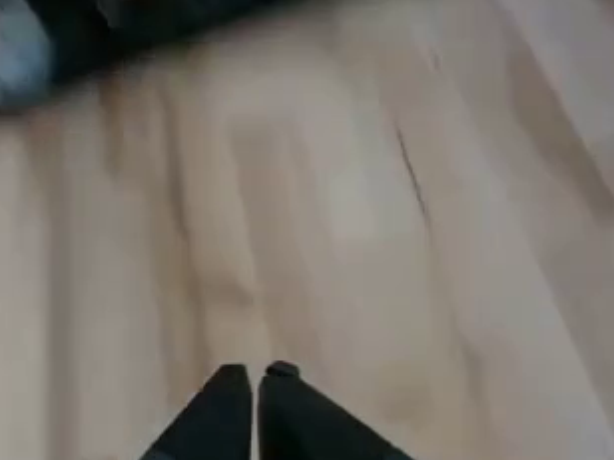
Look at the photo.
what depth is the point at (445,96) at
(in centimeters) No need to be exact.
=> 39 centimeters
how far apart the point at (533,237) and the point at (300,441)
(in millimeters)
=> 284 millimeters
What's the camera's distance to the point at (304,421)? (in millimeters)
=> 81 millimeters
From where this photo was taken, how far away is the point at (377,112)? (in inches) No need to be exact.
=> 16 inches
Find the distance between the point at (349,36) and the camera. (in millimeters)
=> 429 millimeters
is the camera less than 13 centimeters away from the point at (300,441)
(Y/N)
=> Y
